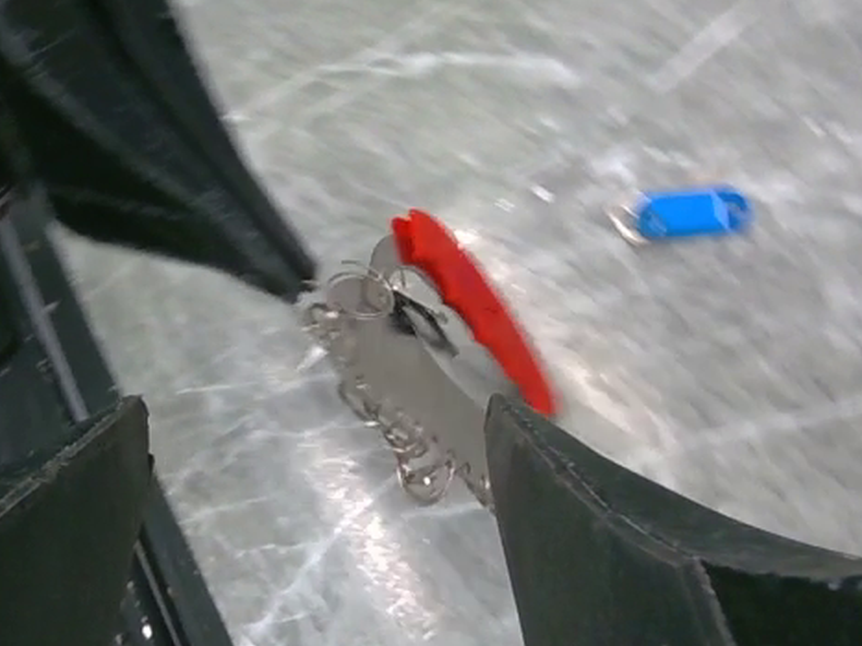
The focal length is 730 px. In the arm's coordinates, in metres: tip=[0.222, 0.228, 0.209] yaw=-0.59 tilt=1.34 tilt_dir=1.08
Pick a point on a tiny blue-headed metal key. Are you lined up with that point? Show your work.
Tiny blue-headed metal key: pixel (665, 215)
Where the gripper would land if it went straight down: (513, 543)
Offset right in the image ~ 0.085 m
Offset up in the image ~ 0.139 m
Image right, in the arm's axes = (cos(yaw), sin(yaw)) = (cos(-0.59), sin(-0.59)) = (0.831, -0.556)
Image up, in the arm's axes = (-sin(yaw), cos(yaw)) = (0.556, 0.831)
Move = offset right * image right + offset up * image up = 0.085 * (0.831, -0.556) + 0.139 * (0.556, 0.831) = (0.148, 0.068) m
New position = tip + move = (0.222, 0.228) + (0.148, 0.068) = (0.370, 0.296) m
Distance to move = sqrt(0.148**2 + 0.068**2) = 0.163 m
Lined up (within 0.02 m)? 0.163 >= 0.02, so no
